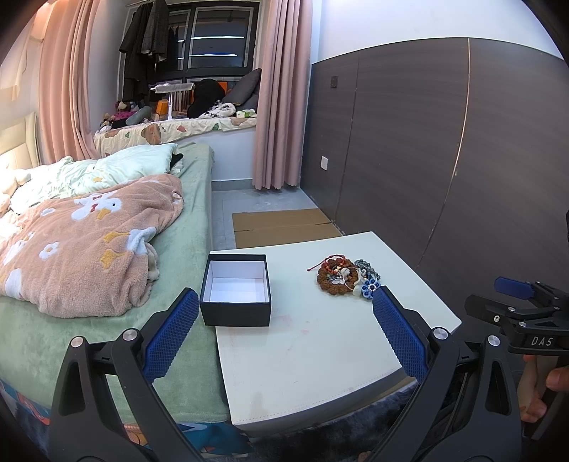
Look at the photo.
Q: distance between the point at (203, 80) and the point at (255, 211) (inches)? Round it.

59 inches.

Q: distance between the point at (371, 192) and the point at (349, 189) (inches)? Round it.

9 inches.

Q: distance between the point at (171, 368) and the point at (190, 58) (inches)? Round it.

118 inches.

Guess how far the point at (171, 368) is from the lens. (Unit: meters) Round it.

0.24 meters.

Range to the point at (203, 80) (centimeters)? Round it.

173 centimeters.

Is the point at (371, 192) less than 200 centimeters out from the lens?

Yep.

